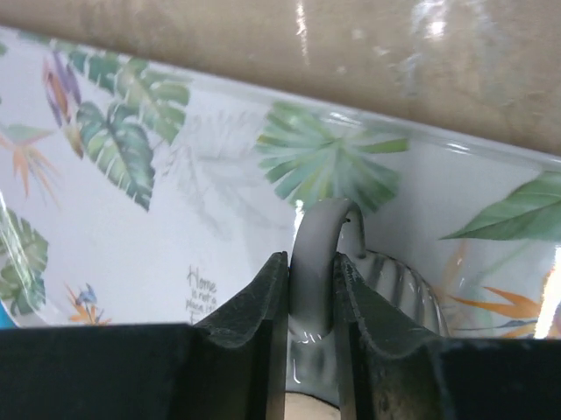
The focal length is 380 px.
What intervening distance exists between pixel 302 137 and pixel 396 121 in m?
0.043

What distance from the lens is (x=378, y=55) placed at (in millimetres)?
148

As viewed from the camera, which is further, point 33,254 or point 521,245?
point 33,254

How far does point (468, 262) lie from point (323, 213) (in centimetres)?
8.0

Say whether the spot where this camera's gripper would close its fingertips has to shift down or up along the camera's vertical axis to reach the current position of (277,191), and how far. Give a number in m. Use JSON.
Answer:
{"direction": "up", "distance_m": 0.038}

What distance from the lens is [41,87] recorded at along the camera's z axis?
24.0cm

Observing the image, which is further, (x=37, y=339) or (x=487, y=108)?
(x=487, y=108)

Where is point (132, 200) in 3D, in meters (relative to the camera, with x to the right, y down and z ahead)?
(-0.092, -0.006, 0.248)

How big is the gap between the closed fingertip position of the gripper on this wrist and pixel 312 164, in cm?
5.9

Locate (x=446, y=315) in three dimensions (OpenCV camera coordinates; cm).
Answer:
(8.3, 5.3, 18.3)

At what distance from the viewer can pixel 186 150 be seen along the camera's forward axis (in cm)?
20.9

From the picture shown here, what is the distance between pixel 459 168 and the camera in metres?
0.149

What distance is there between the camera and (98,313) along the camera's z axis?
0.341 m

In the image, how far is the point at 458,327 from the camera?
183mm

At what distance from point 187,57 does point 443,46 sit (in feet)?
0.389

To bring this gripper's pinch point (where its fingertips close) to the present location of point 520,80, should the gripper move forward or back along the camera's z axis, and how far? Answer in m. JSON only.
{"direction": "back", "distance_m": 0.018}

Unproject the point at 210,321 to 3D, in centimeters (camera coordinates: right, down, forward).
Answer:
(-1.5, 2.4, 8.4)

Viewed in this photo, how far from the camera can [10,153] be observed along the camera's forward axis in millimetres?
288

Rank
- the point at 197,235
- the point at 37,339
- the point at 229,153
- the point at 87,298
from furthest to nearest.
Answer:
the point at 87,298
the point at 197,235
the point at 229,153
the point at 37,339

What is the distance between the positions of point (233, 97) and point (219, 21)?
0.108ft

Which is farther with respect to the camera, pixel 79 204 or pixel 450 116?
pixel 79 204

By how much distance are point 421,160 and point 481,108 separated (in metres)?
0.030

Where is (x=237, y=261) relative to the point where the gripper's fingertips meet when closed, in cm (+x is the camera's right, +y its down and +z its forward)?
(-3.7, 0.2, 8.2)

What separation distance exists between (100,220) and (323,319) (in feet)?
0.669

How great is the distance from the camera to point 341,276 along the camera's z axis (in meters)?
0.112

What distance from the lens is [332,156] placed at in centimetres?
17.2

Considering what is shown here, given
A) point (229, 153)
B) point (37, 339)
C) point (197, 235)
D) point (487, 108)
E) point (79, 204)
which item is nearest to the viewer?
point (37, 339)
